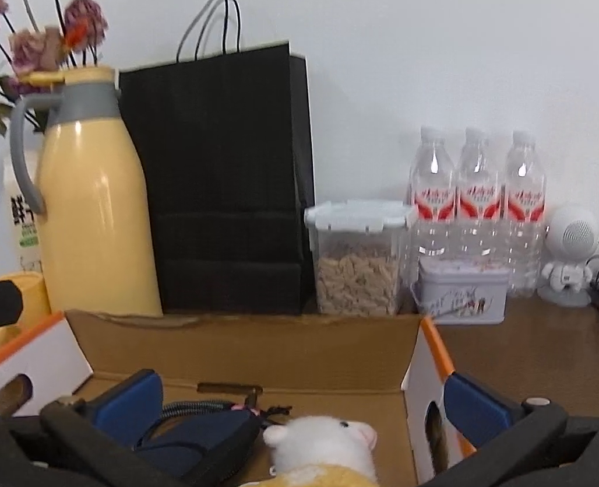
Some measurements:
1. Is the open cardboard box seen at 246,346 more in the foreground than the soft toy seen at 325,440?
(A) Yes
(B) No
(B)
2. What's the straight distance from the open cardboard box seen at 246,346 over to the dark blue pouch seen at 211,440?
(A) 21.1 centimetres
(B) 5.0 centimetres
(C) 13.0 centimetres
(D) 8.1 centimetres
(C)
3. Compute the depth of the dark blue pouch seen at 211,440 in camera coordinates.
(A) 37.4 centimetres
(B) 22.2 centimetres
(B)
